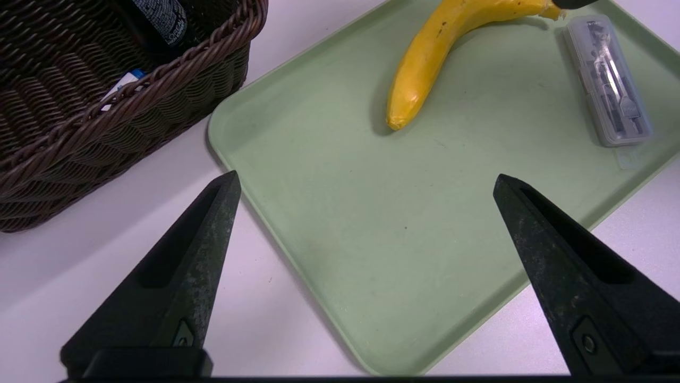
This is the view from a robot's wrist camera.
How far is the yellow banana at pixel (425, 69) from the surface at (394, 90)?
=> 31 millimeters
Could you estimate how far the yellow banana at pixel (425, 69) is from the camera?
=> 277 millimeters
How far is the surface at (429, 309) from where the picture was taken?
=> 256 millimeters
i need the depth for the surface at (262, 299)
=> 264 millimeters
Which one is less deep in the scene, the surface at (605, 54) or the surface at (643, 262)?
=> the surface at (643, 262)
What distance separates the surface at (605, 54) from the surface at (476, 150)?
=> 148 millimeters
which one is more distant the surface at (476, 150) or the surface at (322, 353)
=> the surface at (476, 150)
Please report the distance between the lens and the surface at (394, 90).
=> 277 millimeters
